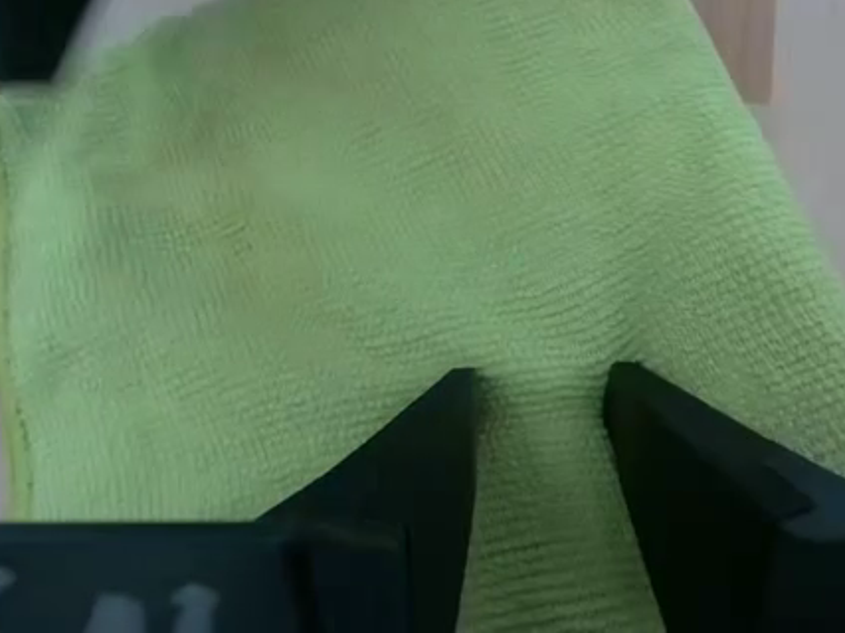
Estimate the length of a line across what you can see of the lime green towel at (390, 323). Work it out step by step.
Actual size ≈ 14.5 cm
Edge pixels: (15, 463), (779, 180)
Size in the image = sqrt((779 - 15)^2 + (463 - 180)^2) = 815 px
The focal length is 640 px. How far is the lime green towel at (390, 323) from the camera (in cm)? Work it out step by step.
Depth = focal length * actual size / size in the image = 640 * 14.5 / 815 = 11.4 cm
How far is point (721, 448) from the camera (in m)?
0.073
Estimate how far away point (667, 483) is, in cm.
8.1
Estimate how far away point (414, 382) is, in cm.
11.0
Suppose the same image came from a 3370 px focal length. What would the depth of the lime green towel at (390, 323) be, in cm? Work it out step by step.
Depth = focal length * actual size / size in the image = 3370 * 14.5 / 815 = 60.0 cm
